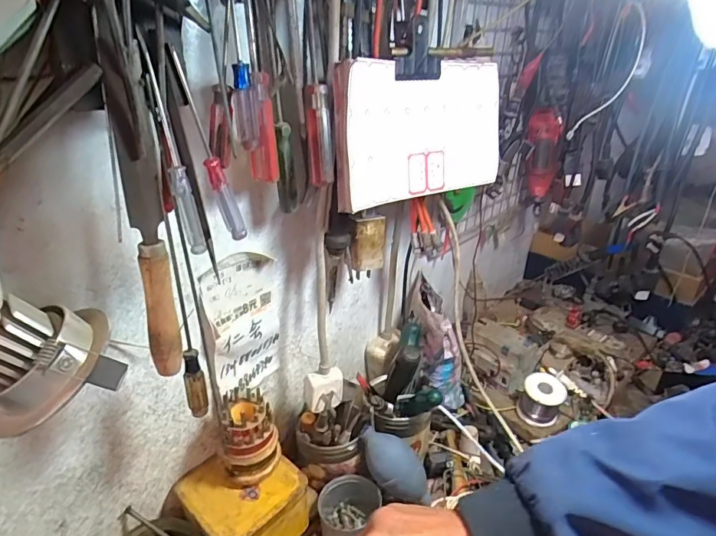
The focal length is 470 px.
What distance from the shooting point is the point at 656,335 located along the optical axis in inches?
31.97

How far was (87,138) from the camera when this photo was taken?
11.92 inches

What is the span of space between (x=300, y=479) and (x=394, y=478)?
3.96 inches

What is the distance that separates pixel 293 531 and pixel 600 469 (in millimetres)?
301

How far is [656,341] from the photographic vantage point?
0.806 m

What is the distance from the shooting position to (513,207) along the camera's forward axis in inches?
34.54

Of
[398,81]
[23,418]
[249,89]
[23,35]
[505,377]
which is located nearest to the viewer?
[23,35]

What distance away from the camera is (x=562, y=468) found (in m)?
0.323

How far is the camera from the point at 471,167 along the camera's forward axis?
0.488 meters

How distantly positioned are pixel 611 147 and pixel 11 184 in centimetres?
78.6

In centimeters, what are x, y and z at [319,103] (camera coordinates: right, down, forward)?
(-3.0, -12.8, 36.4)

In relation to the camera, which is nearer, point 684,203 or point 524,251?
point 684,203

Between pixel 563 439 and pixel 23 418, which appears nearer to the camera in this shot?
pixel 23 418

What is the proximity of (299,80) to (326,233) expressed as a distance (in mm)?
141

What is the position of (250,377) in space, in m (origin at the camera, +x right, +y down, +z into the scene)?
(-0.111, 0.113, 0.482)

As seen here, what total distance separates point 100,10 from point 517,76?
0.607 metres

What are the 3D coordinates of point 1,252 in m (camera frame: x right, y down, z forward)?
(-0.217, -0.010, 0.284)

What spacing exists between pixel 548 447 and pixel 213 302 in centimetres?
29.7

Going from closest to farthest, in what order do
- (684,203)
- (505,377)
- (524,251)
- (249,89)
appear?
1. (249,89)
2. (505,377)
3. (684,203)
4. (524,251)

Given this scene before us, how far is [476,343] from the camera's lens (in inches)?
27.69

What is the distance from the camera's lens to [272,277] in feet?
1.531

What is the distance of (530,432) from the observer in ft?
2.031
